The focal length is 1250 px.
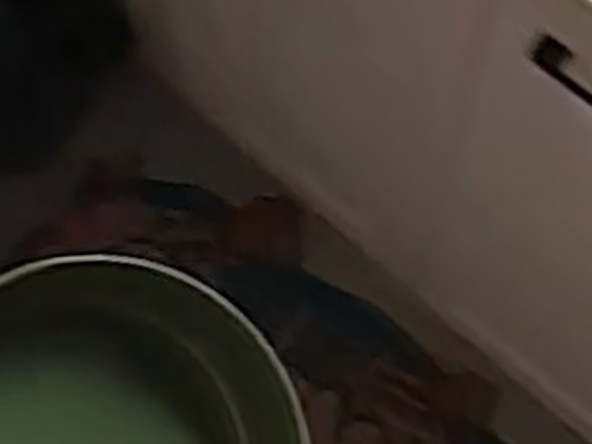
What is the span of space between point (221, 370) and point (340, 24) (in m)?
0.650

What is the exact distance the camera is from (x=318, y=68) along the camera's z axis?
124.0 centimetres

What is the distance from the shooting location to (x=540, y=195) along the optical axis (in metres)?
1.061

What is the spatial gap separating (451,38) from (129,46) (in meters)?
0.619

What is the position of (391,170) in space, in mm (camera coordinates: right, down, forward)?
(95, -52, 1272)

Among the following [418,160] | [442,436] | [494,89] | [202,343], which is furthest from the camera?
[442,436]

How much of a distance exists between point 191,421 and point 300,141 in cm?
90.1

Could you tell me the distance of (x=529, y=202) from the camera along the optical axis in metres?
1.093

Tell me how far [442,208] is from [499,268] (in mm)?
87

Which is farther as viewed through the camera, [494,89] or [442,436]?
[442,436]

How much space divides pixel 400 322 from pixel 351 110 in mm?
361

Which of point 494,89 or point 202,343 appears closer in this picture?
point 202,343

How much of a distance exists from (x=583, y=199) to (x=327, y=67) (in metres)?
0.318

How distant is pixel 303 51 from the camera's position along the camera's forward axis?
4.088ft

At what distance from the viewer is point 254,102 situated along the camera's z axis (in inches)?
56.07

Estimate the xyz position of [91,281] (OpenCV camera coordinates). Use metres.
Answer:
(-0.083, 0.024, 0.502)

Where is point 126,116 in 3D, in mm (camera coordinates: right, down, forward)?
(-211, -131, 1546)

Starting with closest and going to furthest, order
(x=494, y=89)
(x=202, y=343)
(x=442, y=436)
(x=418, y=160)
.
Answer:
1. (x=202, y=343)
2. (x=494, y=89)
3. (x=418, y=160)
4. (x=442, y=436)

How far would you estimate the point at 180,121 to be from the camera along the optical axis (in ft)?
5.060

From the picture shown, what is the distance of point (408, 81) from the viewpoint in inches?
43.16

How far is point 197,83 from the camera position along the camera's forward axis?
1.479 m

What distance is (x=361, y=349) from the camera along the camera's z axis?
1515 millimetres
